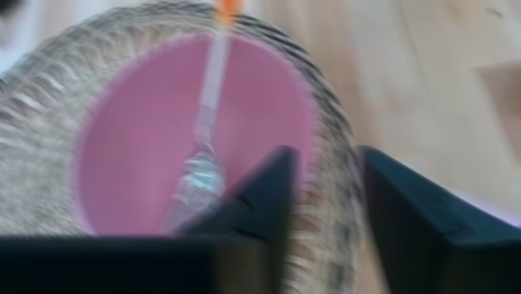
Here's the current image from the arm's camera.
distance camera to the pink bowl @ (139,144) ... 26.0 centimeters
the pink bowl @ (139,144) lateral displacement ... left 12.5 centimeters
